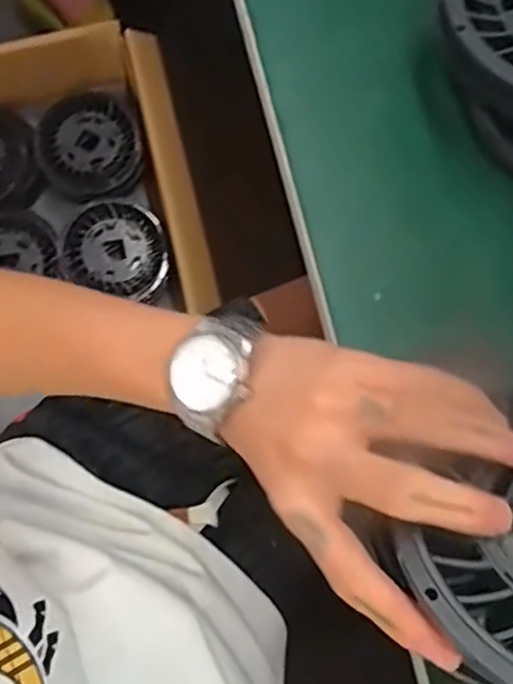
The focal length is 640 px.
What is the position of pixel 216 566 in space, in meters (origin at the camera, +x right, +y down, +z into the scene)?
(-0.031, 0.172, 0.489)

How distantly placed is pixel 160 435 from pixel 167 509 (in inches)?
2.24

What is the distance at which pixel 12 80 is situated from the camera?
0.803 m

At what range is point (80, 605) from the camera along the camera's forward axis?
0.411m

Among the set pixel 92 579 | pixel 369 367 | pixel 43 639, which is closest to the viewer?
pixel 369 367

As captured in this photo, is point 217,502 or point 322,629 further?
point 322,629

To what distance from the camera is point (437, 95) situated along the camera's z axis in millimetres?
438

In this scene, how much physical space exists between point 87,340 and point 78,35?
23.38 inches

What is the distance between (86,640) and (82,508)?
0.094 meters

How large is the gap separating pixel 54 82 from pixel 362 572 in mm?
790

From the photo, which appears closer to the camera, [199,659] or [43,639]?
[43,639]

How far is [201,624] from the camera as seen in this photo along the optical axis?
43.9 centimetres

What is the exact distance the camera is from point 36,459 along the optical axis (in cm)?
48.9

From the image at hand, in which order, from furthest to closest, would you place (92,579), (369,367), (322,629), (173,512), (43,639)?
(322,629)
(173,512)
(92,579)
(43,639)
(369,367)

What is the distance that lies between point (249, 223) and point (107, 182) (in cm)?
29.5

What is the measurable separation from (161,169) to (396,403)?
669 millimetres

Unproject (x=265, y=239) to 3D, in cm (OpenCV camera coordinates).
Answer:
(1.3, -16.9, 106.6)

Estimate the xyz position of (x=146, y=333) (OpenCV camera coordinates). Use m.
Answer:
(-0.058, -0.004, 0.334)

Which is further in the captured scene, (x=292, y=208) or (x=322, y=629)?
(x=322, y=629)

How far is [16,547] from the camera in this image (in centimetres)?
42.6

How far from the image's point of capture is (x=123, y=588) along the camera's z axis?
1.396 feet

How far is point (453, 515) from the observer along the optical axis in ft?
0.709

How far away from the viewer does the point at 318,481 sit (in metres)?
0.243
